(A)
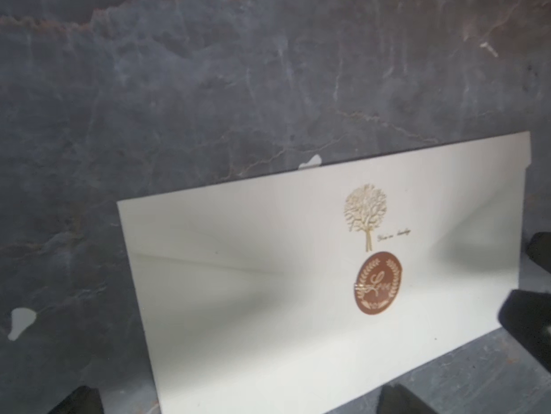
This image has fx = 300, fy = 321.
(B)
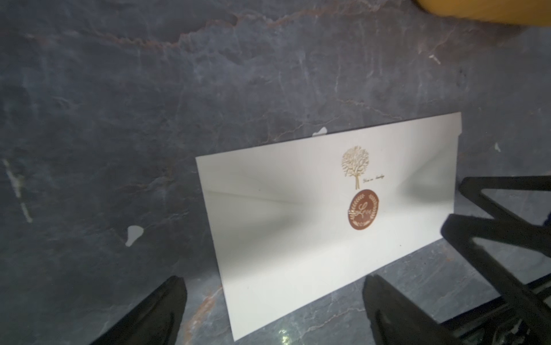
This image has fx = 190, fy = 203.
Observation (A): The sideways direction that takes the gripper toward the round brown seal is right.
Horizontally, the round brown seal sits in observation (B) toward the right.
